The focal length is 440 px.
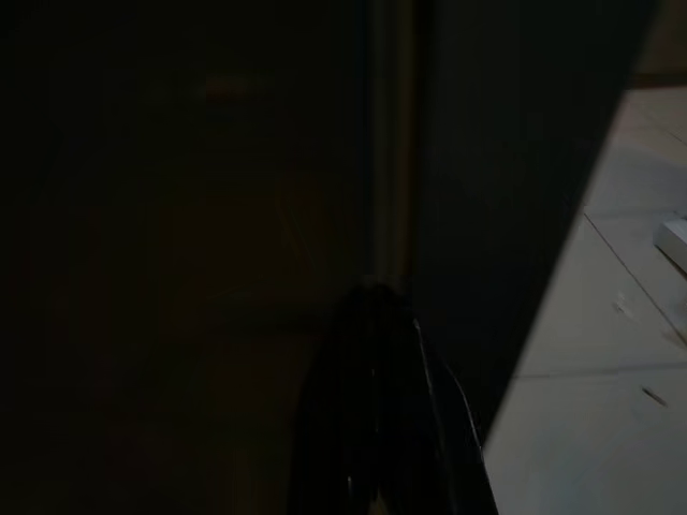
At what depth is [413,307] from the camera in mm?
104

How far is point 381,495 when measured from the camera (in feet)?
0.236

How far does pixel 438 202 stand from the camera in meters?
0.094

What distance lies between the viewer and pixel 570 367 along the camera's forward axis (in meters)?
0.951

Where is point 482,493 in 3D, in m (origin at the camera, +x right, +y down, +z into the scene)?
(0.022, 0.038, 0.071)

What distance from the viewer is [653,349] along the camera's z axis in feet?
3.201

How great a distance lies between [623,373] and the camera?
36.79 inches

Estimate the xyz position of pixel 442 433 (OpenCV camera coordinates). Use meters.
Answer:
(0.016, 0.029, 0.072)

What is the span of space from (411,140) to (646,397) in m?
1.054

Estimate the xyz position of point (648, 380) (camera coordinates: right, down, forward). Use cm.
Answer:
(63.5, 25.8, 92.2)

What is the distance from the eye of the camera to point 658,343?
987mm

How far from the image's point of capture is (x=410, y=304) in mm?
102

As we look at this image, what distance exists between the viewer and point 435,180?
0.301 feet
